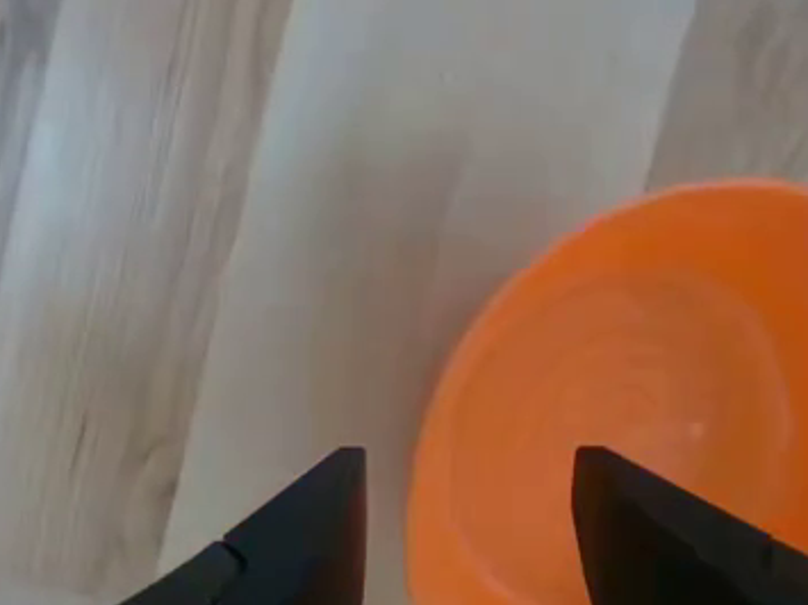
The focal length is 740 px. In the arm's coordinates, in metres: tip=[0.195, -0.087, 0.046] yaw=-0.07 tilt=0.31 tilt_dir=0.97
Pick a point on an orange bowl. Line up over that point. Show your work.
Orange bowl: at (745, 442)
Going straight down, the gripper lands at: (412, 421)
Offset right in the image ≈ 0.080 m
Offset up in the image ≈ -0.007 m
Image right, in the arm's axes = (cos(yaw), sin(yaw)) = (cos(-0.07), sin(-0.07)) = (0.998, -0.070)
Image up, in the arm's axes = (-sin(yaw), cos(yaw)) = (0.070, 0.998)
Move = offset right * image right + offset up * image up = 0.080 * (0.998, -0.070) + (-0.007) * (0.070, 0.998) = (0.079, -0.013) m
Target = tip + move = (0.195, -0.087) + (0.079, -0.013) = (0.274, -0.100) m
Distance to move = sqrt(0.079^2 + (-0.013)^2) = 0.080 m
Lined up before the move (within 0.02 m)? 0.080 >= 0.02, so no
